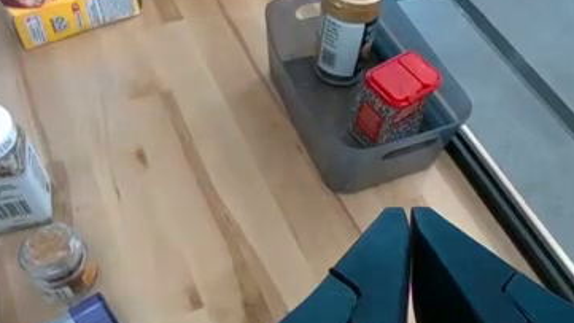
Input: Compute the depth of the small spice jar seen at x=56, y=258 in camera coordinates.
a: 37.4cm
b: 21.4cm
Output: a
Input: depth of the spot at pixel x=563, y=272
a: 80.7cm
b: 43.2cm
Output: b
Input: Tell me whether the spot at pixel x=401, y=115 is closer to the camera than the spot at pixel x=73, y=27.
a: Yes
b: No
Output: a
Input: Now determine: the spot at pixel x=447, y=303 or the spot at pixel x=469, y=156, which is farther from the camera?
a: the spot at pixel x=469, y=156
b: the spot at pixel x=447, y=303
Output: a
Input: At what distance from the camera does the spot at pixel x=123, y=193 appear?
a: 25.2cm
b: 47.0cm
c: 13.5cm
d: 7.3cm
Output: b
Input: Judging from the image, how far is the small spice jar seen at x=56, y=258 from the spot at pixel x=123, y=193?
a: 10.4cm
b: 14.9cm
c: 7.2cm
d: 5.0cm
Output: a
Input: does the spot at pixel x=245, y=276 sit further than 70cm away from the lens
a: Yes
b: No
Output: b
